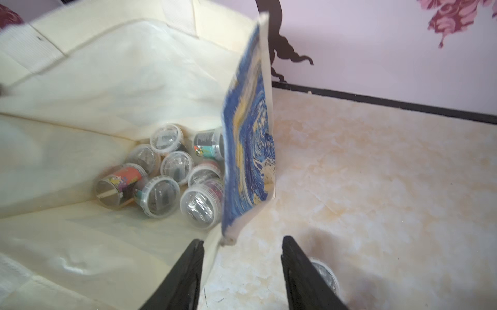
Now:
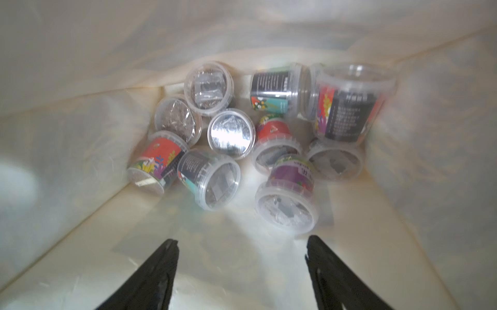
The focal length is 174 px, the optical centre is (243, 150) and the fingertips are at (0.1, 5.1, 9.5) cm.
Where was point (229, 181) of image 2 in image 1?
[170, 199]
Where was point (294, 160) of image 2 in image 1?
[215, 180]
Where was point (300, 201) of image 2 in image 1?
[209, 198]
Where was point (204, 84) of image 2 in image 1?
[164, 136]
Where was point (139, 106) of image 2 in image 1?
[118, 146]
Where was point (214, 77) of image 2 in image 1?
[171, 133]
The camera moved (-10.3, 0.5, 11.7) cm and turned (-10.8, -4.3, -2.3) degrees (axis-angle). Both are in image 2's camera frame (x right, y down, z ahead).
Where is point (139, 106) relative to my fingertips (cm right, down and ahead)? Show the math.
Same point in image 1: (118, 146)
Lens distortion: small, but non-square pixels can throw off triangulation
Estimated depth ≈ 25.5 cm
Right of the camera ≈ -15.2 cm
Down from the camera ≈ -6.0 cm
From the fingertips = (right, down, depth) - fingertips = (-15.2, -6.0, 25.5) - (0.1, 5.1, 9.5) = (-15.3, -11.1, 16.0) cm
If I closed now, would that point be between the fingertips? no
